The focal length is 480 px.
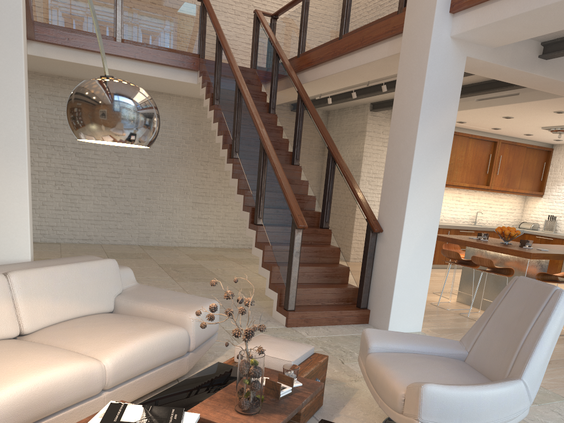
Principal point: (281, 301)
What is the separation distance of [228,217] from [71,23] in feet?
14.1

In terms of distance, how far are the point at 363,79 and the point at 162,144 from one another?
14.3 ft

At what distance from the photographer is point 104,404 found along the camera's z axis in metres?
2.69

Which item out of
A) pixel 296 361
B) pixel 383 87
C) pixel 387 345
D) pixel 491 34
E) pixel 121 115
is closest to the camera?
pixel 121 115

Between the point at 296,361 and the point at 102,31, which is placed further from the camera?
the point at 102,31

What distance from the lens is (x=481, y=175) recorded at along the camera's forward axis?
397 inches

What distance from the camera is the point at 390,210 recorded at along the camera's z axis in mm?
4933

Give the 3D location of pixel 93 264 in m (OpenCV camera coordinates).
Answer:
(-1.35, -0.26, 3.42)

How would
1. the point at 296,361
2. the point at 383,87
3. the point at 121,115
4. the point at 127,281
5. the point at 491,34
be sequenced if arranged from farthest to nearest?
1. the point at 383,87
2. the point at 491,34
3. the point at 127,281
4. the point at 296,361
5. the point at 121,115

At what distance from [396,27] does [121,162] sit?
573cm

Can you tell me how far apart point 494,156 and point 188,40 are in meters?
6.50

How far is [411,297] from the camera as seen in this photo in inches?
197

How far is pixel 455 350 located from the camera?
10.2 ft

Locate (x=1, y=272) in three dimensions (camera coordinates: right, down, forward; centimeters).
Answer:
(-172, -17, 294)

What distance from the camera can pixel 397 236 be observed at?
190 inches

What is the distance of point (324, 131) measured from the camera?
5.97 metres

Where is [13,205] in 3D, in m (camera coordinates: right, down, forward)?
(-1.86, -0.66, 3.32)

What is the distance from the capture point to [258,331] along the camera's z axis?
4665mm

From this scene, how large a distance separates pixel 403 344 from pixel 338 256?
9.19ft

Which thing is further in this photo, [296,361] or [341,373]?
[341,373]

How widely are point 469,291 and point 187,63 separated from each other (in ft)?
18.2

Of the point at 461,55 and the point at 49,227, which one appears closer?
the point at 461,55

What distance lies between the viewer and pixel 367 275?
5.20m
